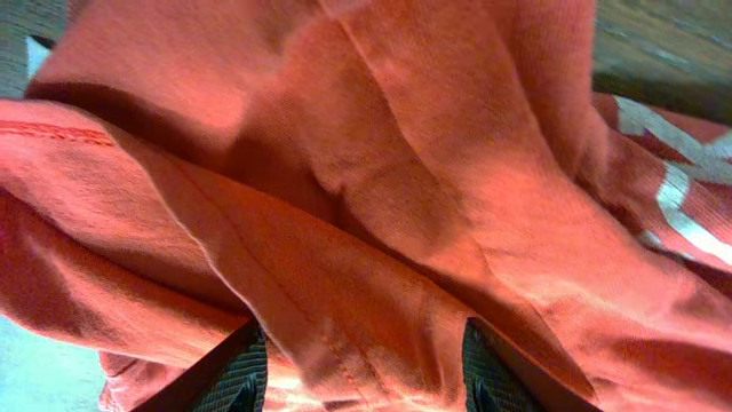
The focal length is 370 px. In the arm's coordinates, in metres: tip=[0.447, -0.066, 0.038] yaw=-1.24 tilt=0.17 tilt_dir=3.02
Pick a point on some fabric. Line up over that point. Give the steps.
Fabric: pixel (349, 171)
Where the gripper would land: (368, 288)
Gap right in the image ~ -0.008 m
Gap up in the image ~ 0.030 m
Image right, in the arm's axes = (cos(yaw), sin(yaw)) = (cos(-1.24), sin(-1.24)) = (0.325, -0.946)
Image up, in the arm's axes = (-sin(yaw), cos(yaw)) = (0.946, 0.325)
Move = gap right * image right + gap up * image up = -0.008 * (0.325, -0.946) + 0.030 * (0.946, 0.325) = (0.026, 0.017) m
Goal = tip + move = (0.447, -0.066) + (0.026, 0.017) = (0.473, -0.049) m
Distance to move = sqrt(0.026**2 + 0.017**2) = 0.031 m
Lined up before the move (within 0.02 m)? 0.031 >= 0.02, so no
